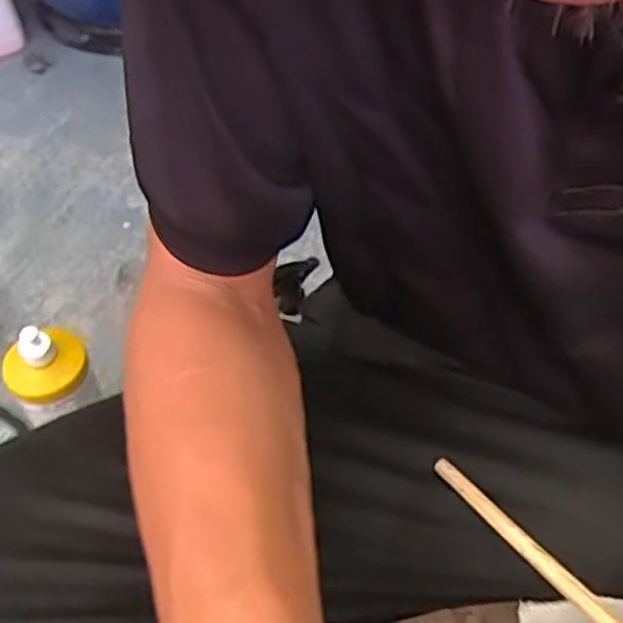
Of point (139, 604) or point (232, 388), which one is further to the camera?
point (139, 604)

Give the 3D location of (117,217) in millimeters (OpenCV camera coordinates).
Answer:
(-288, -139, 1109)

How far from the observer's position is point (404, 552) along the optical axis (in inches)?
14.77

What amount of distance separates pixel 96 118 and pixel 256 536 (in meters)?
1.104

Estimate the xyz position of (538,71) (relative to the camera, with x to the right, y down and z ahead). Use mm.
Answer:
(77, -81, 268)

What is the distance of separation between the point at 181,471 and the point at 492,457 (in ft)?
0.656

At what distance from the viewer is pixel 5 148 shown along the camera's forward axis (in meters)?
1.200

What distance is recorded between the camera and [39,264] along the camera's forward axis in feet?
3.490

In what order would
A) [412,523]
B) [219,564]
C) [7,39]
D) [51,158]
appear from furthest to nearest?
1. [7,39]
2. [51,158]
3. [412,523]
4. [219,564]

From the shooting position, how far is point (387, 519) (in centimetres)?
37.8

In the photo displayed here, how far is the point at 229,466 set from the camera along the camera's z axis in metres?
0.271

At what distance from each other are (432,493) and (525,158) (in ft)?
0.599

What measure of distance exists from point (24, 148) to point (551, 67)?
109.6 centimetres

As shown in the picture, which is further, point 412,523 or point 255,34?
point 412,523

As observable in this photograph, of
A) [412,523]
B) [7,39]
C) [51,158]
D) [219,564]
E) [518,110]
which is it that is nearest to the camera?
[219,564]

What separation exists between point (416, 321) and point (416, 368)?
0.185ft

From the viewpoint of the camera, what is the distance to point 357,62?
0.279 meters

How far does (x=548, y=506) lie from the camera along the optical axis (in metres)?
0.397

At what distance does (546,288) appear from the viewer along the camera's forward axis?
0.331m

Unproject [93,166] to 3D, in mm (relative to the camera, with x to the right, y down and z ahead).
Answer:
(-338, -224, 1160)

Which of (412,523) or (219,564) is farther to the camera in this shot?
(412,523)

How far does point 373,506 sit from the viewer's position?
0.380 meters

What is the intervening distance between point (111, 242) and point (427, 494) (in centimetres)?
80.3
